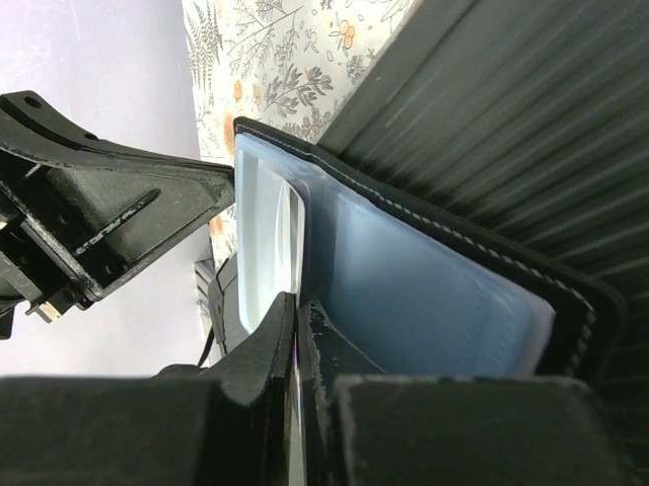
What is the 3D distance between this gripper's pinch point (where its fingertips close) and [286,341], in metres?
0.051

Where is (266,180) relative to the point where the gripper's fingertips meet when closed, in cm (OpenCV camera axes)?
(-1.3, -4.3, 1.4)

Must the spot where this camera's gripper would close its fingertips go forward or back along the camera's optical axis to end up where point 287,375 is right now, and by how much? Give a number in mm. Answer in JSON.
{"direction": "back", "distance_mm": 67}

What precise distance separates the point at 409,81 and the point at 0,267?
187mm

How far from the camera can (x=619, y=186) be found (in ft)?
0.232

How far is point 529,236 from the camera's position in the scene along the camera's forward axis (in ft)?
0.278

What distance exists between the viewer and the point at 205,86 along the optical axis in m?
0.509

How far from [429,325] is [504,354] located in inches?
0.76

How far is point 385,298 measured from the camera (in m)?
0.112

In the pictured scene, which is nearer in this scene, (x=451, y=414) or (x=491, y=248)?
(x=451, y=414)

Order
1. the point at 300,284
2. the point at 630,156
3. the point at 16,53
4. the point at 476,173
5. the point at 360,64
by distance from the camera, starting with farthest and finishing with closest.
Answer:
the point at 16,53
the point at 360,64
the point at 300,284
the point at 476,173
the point at 630,156

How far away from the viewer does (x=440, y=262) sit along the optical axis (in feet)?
0.312

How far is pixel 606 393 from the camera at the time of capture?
0.076m

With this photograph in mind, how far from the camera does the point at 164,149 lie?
0.654 meters

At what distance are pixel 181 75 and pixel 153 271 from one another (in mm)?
311

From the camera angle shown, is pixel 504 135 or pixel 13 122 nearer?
pixel 504 135

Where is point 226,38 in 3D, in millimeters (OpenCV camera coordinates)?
(-98, -203, 431)

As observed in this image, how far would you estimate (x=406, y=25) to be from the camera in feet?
0.339

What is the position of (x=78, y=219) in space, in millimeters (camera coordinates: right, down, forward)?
(-114, -11, 197)

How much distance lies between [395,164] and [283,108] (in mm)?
269

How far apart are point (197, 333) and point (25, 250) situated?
0.616 metres

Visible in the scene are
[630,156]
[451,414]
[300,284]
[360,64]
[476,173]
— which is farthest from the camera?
[360,64]

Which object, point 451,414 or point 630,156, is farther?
point 630,156

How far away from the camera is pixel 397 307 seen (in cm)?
10.8

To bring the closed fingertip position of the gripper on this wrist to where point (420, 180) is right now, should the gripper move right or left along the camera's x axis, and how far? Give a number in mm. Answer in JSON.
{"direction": "right", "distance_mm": 32}

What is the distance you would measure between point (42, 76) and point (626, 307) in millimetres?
665

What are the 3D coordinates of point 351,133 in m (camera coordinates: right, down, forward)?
(0.008, -0.032, 0.128)
